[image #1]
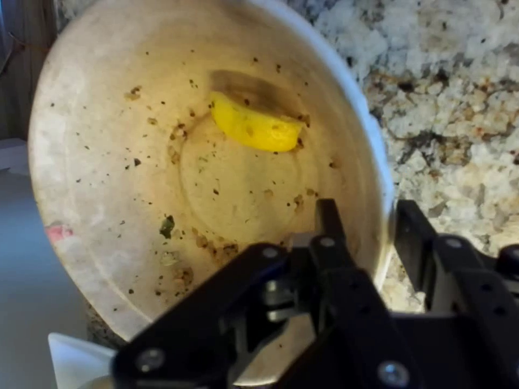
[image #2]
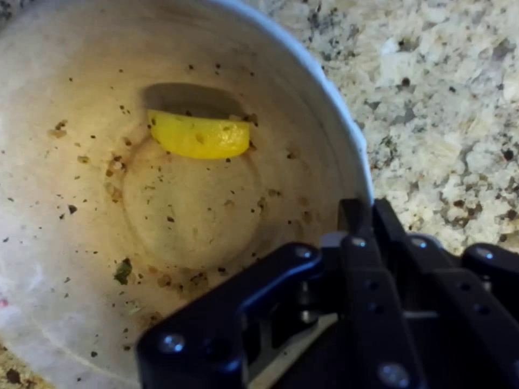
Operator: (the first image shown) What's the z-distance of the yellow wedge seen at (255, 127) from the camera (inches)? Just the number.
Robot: 7.9
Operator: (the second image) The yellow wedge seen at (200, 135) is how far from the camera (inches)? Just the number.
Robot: 8.0
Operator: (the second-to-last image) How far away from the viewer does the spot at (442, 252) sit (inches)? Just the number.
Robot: 4.6
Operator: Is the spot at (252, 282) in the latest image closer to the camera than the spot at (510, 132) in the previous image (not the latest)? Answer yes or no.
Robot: yes
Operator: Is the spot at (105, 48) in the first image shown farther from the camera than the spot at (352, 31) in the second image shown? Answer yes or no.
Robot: no
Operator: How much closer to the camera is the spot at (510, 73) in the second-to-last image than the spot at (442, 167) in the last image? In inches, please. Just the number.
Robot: 2.1
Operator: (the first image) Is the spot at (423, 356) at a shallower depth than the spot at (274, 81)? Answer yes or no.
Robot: yes
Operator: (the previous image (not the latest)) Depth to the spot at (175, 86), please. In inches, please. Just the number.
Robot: 8.4
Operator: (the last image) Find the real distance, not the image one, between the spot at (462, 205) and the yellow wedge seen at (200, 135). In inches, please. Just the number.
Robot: 6.3
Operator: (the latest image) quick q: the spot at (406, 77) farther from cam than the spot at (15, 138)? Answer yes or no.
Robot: yes
